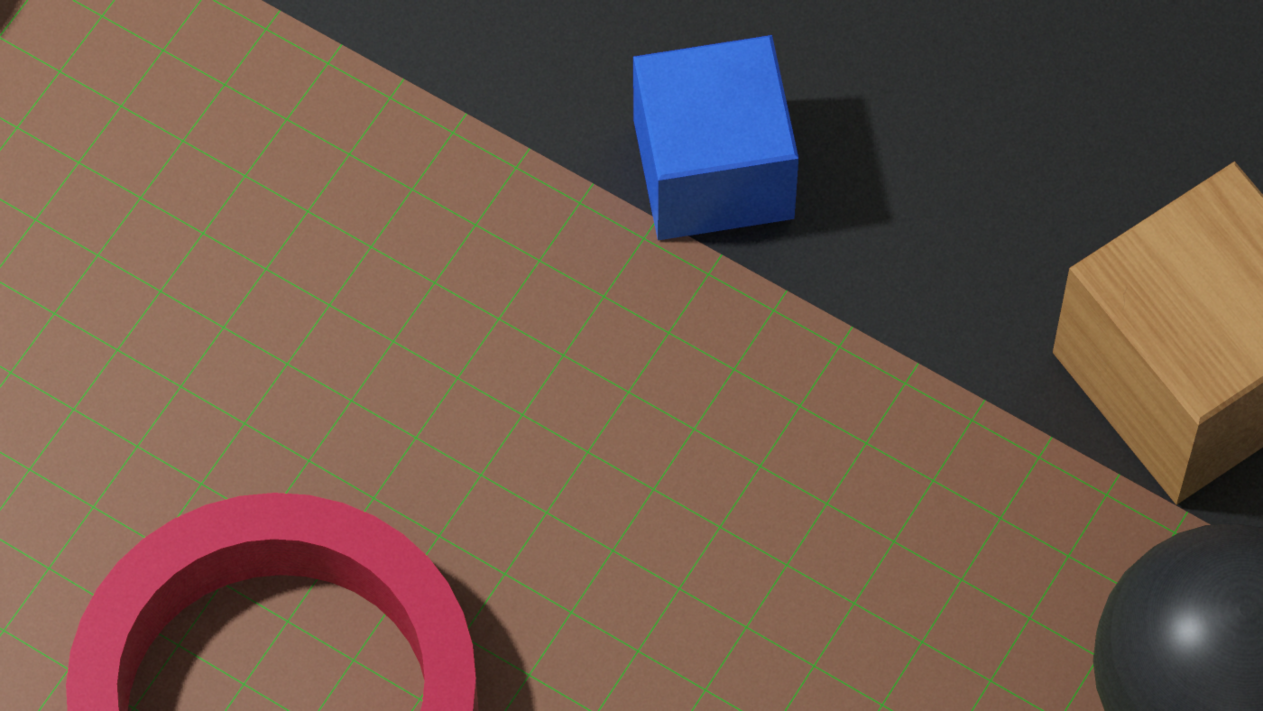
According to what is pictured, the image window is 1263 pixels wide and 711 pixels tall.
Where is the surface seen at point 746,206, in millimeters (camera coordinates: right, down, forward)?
(30, -39, 1181)

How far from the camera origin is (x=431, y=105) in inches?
47.58

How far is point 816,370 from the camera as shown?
46.28 inches

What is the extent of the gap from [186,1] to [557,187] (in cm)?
11.6

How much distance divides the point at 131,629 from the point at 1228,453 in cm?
28.1

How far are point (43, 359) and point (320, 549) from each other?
0.10 m

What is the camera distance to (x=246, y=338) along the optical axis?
1.18 m

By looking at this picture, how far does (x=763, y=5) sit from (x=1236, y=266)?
0.17 metres

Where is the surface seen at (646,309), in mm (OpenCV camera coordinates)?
(4, -12, 1183)

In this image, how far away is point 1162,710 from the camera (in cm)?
108.1

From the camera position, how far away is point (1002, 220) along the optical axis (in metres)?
1.20

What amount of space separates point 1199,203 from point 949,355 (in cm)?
8.2

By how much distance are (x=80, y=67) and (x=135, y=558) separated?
0.16 metres

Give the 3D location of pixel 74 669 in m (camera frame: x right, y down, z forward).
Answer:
(-0.138, 0.078, 1.115)

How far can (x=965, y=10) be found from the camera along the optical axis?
1.22 m

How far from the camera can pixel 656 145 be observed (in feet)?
3.81

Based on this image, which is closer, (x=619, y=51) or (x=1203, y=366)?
(x=1203, y=366)

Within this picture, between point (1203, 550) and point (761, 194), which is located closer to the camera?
point (1203, 550)

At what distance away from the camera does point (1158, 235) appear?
1133 millimetres

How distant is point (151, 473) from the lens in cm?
116.4
